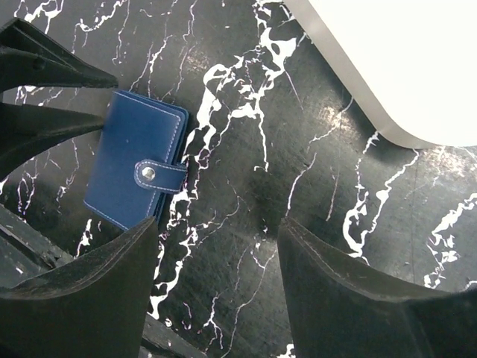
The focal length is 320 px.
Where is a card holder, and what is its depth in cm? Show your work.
Location: (138, 175)
Edges: (122, 228), (158, 102)
Apparent span = √((158 - 122)² + (228 - 102)²) = 131 px
True span ≈ 10.5 cm
Depth = focal length × true span / apparent span = 320 × 10.5 / 131 = 25.6 cm
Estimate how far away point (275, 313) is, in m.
0.241
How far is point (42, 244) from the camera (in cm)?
33.0
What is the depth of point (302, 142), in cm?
23.0
